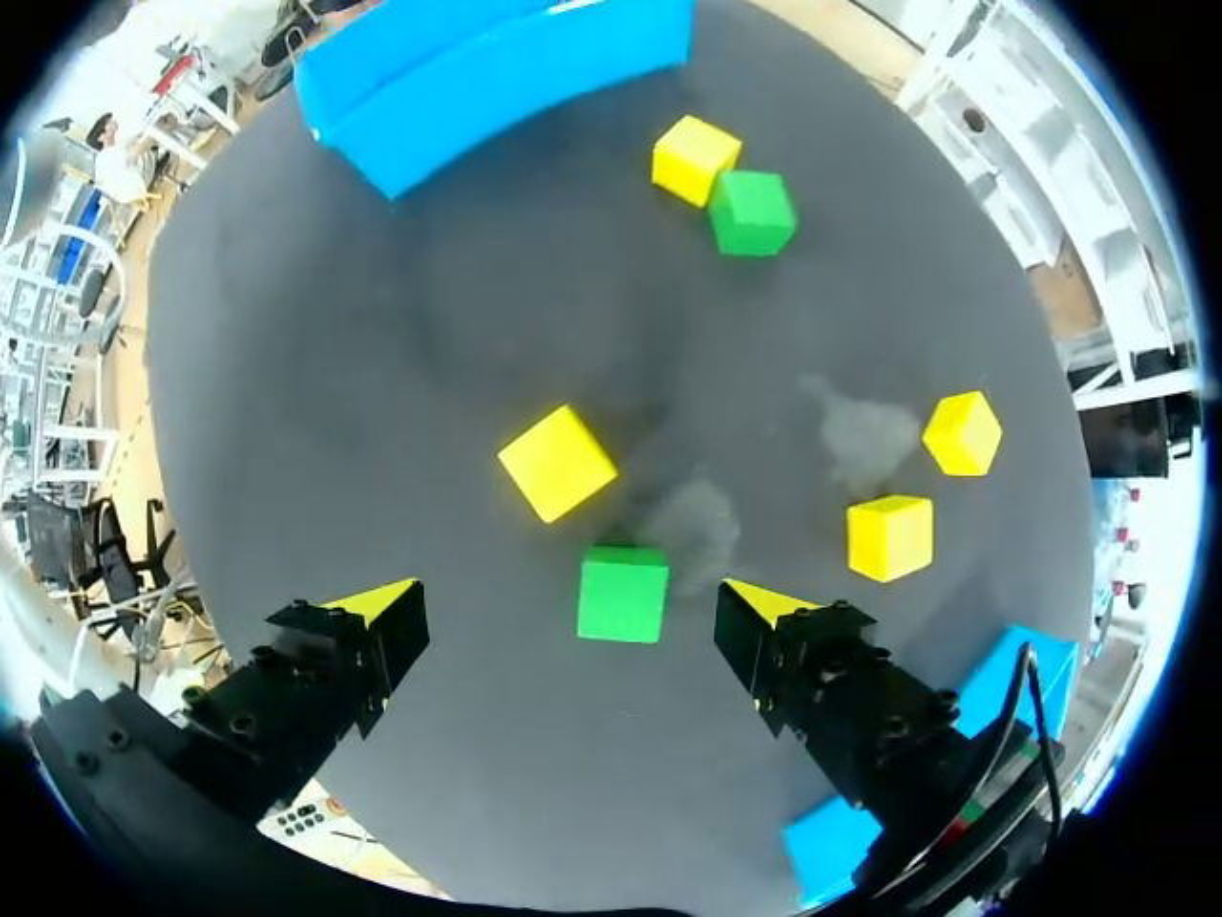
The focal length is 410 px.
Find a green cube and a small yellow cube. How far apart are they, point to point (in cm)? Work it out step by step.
Green cube: pixel (621, 602), depth ≈ 13.2 cm
Small yellow cube: pixel (888, 526), depth ≈ 12.4 cm
Gap in the image plane ≈ 10.9 cm
Depth gap = 13.2 - 12.4 = 0.8 cm
Total distance = sqrt(gap in the image plane^2 + depth gap^2) = sqrt(10.9^2 + 0.8^2) = 10.9 cm
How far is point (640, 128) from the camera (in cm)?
17.0
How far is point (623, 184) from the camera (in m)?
0.169
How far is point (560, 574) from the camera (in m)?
0.164
